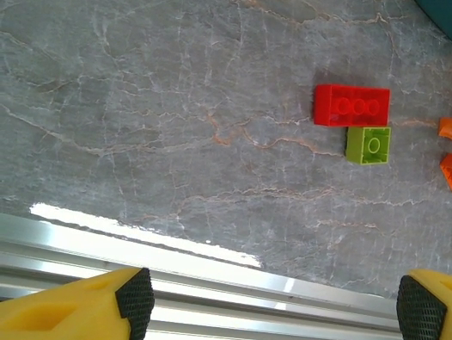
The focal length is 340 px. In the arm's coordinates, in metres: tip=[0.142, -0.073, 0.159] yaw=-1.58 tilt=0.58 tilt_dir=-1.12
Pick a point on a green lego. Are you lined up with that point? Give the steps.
Green lego: at (367, 147)
Where the gripper would land: (159, 172)
Error right in the picture ≈ 0.165 m
Error up in the picture ≈ 0.005 m
Picture right, in the arm's axes = (cos(yaw), sin(yaw)) = (cos(-1.58), sin(-1.58)) = (-0.009, -1.000)
Picture up, in the arm's axes = (-sin(yaw), cos(yaw)) = (1.000, -0.009)
Move = error right × picture right + error up × picture up = 0.165 × (-0.009, -1.000) + 0.005 × (1.000, -0.009) = (0.004, -0.165) m
New position = tip + move = (0.142, -0.073) + (0.004, -0.165) = (0.146, -0.238) m
Length of the move = √(0.004² + (-0.165)²) = 0.165 m
Lined up (within 0.02 m)? 0.165 ≥ 0.02, so no
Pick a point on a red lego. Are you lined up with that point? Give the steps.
Red lego: at (342, 106)
Where the gripper would land: (159, 172)
Error right in the picture ≈ 0.139 m
Error up in the picture ≈ 0.039 m
Picture right, in the arm's axes = (cos(yaw), sin(yaw)) = (cos(-1.58), sin(-1.58)) = (-0.009, -1.000)
Picture up, in the arm's axes = (-sin(yaw), cos(yaw)) = (1.000, -0.009)
Move = error right × picture right + error up × picture up = 0.139 × (-0.009, -1.000) + 0.039 × (1.000, -0.009) = (0.038, -0.139) m
New position = tip + move = (0.142, -0.073) + (0.038, -0.139) = (0.180, -0.212) m
Length of the move = √(0.038² + (-0.139)²) = 0.144 m
Lined up (within 0.02 m)? 0.144 ≥ 0.02, so no
